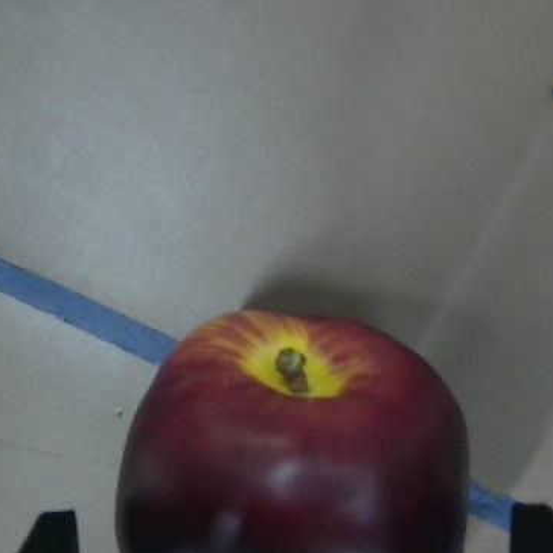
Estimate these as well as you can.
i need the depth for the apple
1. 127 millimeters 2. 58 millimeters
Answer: 1
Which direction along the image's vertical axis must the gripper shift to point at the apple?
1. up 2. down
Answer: 1
